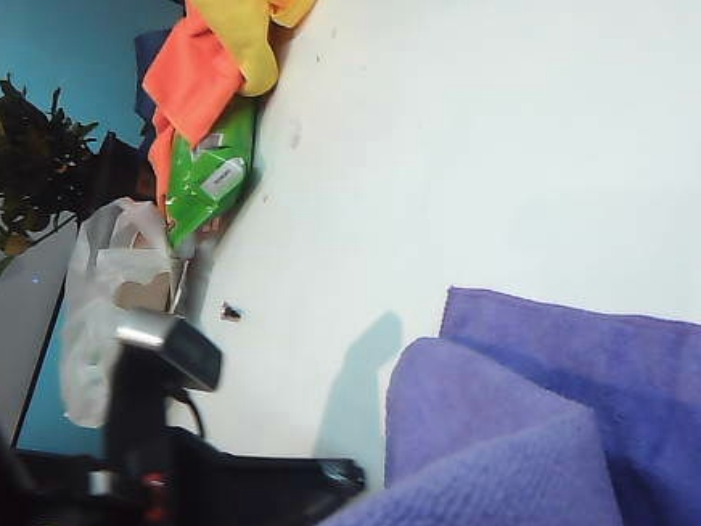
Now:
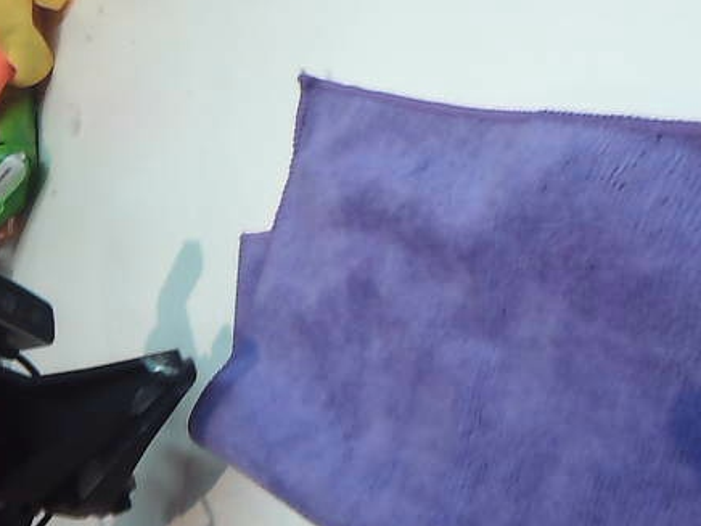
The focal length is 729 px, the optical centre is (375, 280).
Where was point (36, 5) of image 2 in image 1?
[272, 22]
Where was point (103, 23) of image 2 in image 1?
[335, 46]
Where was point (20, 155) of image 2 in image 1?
[239, 159]
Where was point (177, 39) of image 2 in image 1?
[413, 71]
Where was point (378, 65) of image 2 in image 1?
[645, 128]
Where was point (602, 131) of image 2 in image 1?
out of view
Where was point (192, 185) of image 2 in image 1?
[411, 215]
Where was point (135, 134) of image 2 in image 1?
[356, 156]
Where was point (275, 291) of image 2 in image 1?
[493, 337]
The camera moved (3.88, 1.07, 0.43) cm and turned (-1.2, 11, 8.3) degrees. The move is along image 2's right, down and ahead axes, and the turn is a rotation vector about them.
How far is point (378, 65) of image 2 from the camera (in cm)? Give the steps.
Match in image 1: (645, 128)
Lens distortion: small
Without the rotation = (645, 128) rotated by (1.2, -11, -8.3) degrees = (472, 94)
Parallax in x = 472 - 378 = 94 px
Pixels from centre = 472 - 375 = 97 px
Depth = (focal length * move right - pixels from centre * move ahead) / parallax = (729 * 3.88 - 97 * 0.43) / 94 = (2828.52 - 41.71) / 94 = 2786.81 / 94 = 29.6 cm
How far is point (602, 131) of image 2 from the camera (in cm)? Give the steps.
Match in image 1: out of view, so can't triangulate
Depth by eye ≈ 21.5 cm
